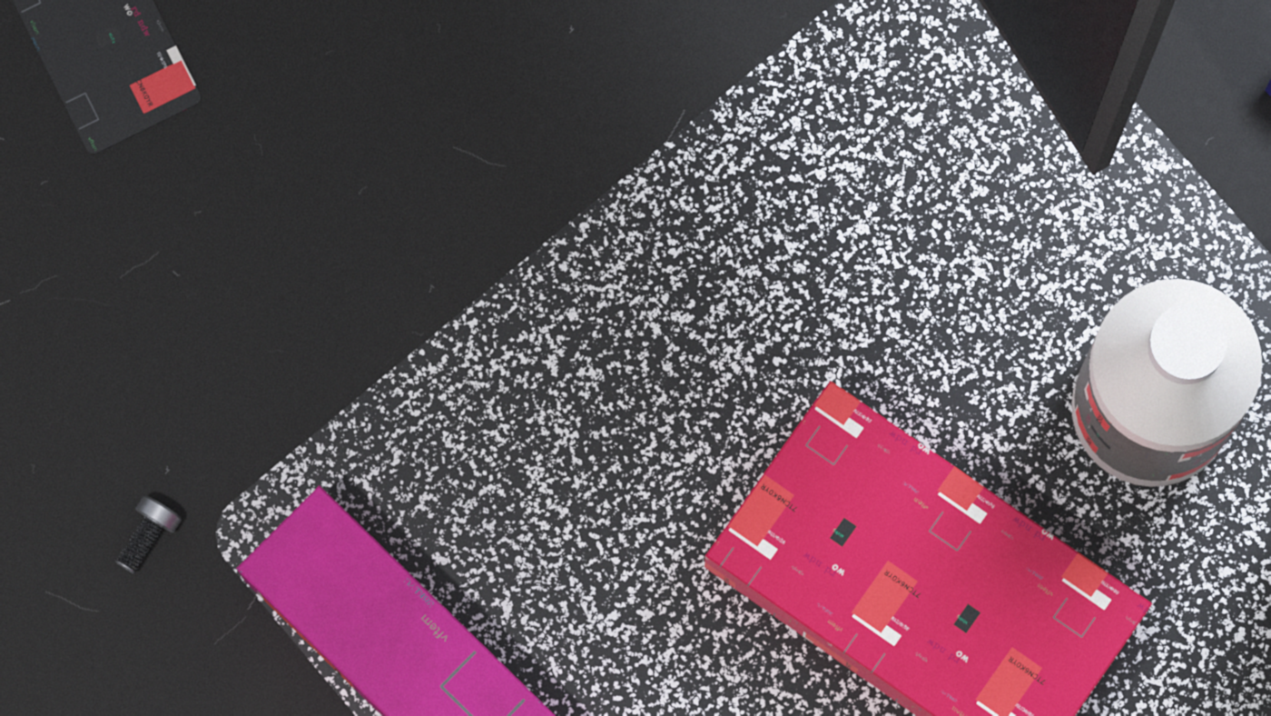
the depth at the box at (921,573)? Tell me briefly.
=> 2.01 metres, roughly.
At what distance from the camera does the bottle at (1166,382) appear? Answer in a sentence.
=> It's about 1.93 metres away.
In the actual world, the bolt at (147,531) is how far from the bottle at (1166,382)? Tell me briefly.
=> Approximately 0.44 metres.
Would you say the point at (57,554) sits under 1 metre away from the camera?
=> No.
